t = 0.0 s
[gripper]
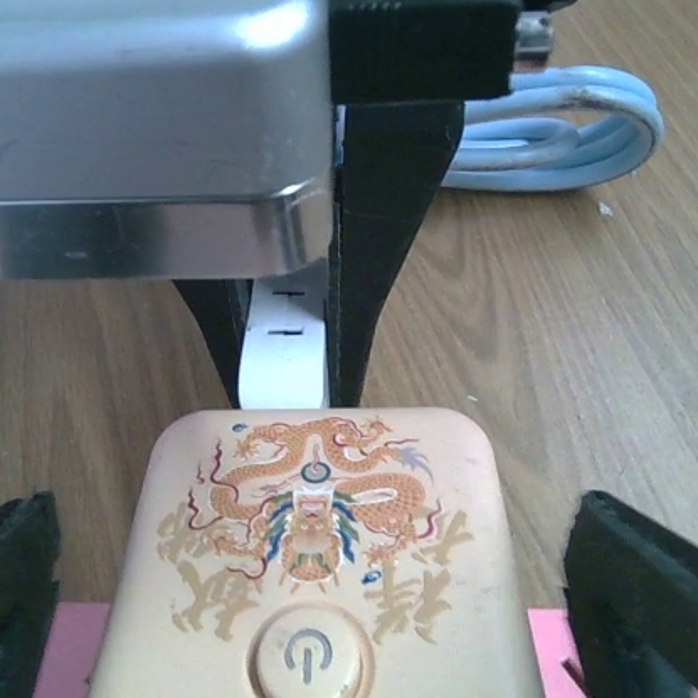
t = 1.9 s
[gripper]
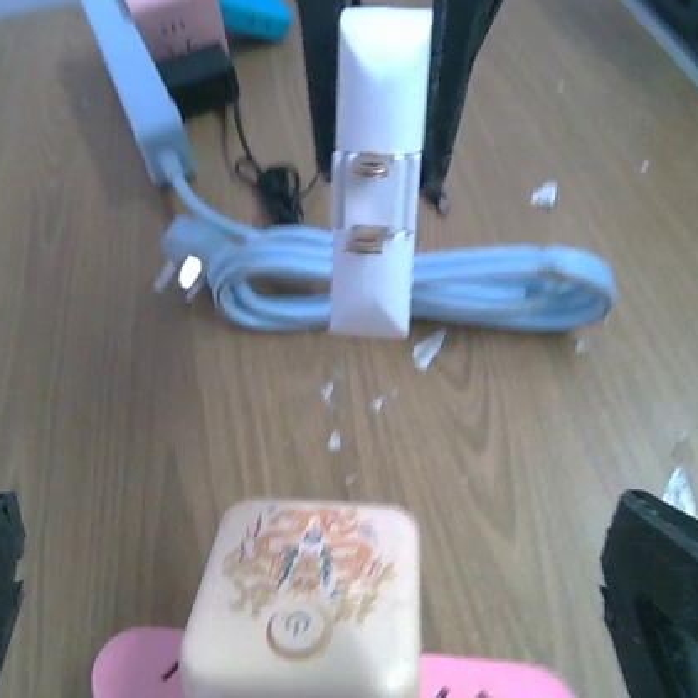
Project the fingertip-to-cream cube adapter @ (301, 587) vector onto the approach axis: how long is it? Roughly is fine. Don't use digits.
five centimetres
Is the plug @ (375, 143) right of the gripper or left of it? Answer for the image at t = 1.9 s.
right
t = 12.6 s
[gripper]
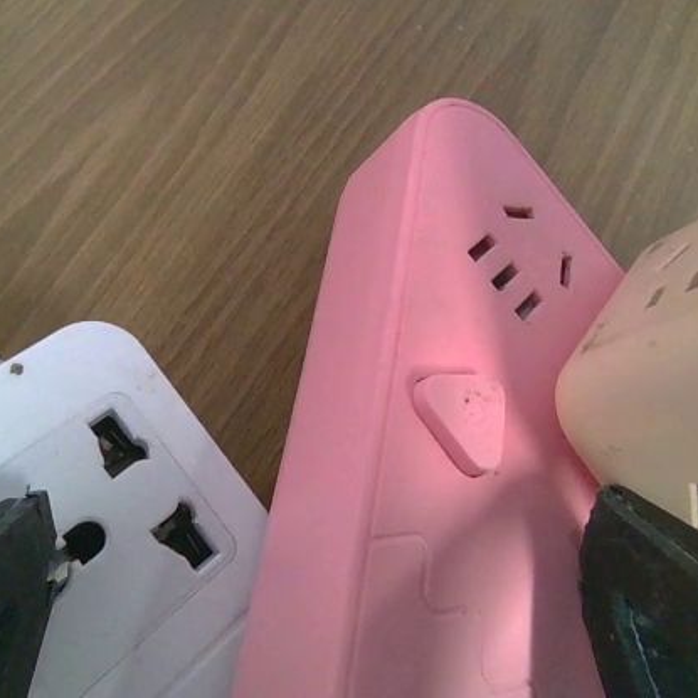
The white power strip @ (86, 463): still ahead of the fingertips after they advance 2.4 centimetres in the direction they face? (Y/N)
N
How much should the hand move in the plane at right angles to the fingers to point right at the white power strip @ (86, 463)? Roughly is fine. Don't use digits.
four centimetres to the left, then zero centimetres up
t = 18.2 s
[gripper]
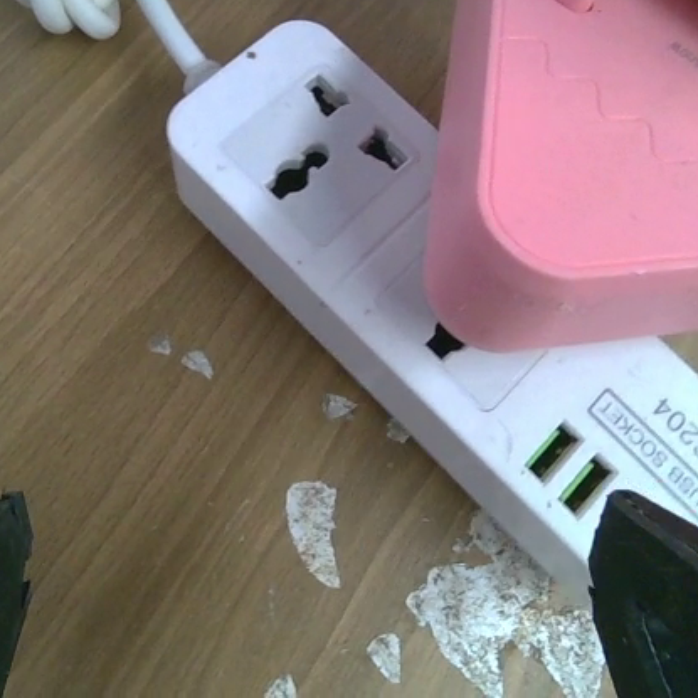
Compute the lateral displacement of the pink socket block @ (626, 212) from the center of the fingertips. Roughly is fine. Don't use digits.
five centimetres to the right
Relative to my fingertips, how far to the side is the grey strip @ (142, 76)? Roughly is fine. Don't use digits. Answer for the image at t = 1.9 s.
ten centimetres to the left
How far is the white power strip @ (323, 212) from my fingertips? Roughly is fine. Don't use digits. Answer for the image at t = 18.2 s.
eight centimetres
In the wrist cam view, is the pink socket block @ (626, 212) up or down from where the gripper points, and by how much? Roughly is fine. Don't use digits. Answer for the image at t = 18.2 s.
four centimetres up
